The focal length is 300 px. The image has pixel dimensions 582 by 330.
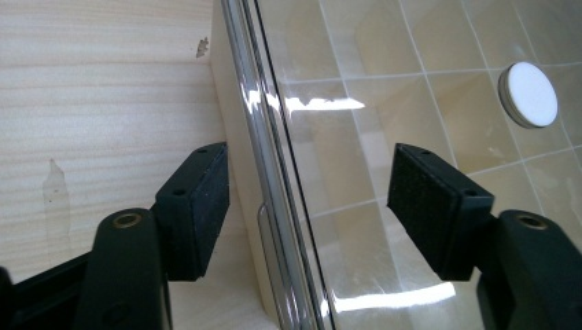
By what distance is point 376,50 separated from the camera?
204 millimetres

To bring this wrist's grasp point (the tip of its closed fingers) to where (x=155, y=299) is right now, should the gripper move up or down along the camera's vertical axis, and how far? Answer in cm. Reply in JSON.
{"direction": "down", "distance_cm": 2.2}

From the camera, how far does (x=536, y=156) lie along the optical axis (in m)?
0.195

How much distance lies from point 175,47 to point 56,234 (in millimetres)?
118

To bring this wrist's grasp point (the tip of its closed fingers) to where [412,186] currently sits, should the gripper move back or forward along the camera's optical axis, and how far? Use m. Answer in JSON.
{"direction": "back", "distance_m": 0.025}

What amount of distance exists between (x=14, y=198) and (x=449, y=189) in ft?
0.587

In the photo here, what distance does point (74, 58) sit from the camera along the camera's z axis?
159mm

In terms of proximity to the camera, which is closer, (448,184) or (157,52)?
(448,184)

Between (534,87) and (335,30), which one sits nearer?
(534,87)

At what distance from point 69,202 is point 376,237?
0.152 m

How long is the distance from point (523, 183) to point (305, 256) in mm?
174

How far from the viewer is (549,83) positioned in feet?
0.514

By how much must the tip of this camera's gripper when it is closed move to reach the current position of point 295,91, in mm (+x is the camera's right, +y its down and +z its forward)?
(-7, -39, 40)

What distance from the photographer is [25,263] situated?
13.3cm

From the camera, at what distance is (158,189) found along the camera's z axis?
158 mm

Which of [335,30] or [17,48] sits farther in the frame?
[335,30]

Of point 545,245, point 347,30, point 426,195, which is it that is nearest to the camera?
point 545,245

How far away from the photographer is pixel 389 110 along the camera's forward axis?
204 millimetres

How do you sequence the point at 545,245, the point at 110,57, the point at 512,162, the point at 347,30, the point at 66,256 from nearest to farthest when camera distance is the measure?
the point at 545,245
the point at 66,256
the point at 110,57
the point at 512,162
the point at 347,30

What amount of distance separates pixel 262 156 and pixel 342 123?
0.245 feet

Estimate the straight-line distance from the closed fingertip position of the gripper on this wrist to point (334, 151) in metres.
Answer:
0.061

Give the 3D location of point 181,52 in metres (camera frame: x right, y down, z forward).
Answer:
(-0.066, -0.068, 0.180)

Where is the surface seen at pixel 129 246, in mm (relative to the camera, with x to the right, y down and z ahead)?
(-35, 18, 64)

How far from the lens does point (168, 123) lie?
0.168 metres

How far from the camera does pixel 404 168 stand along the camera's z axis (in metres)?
0.089

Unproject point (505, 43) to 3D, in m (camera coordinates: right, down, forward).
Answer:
(0.169, -0.096, 0.233)

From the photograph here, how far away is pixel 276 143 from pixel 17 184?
13.1cm
